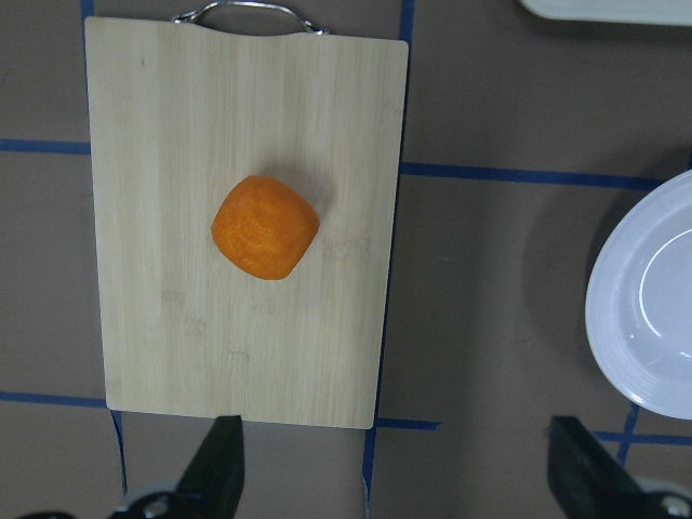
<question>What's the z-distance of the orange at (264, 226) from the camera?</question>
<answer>~31.3 centimetres.</answer>
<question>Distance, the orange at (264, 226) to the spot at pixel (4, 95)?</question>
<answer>~22.1 centimetres.</answer>
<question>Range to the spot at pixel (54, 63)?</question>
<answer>~34.8 centimetres.</answer>
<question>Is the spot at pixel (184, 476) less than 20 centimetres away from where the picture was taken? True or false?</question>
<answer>True.</answer>
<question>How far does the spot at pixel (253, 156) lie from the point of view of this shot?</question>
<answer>~35.8 centimetres.</answer>
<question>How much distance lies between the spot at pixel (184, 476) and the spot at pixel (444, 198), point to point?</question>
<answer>~29.7 centimetres.</answer>
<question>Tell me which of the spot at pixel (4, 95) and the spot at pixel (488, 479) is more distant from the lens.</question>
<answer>The spot at pixel (488, 479).</answer>
